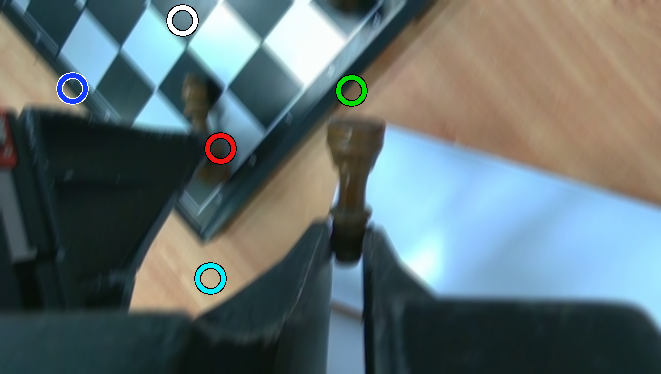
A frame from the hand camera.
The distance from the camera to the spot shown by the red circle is 24.1 cm.
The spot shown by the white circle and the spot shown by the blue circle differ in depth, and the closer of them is the spot shown by the white circle.
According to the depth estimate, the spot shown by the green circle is 22.8 cm from the camera.
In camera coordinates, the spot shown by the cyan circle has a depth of 28.4 cm.
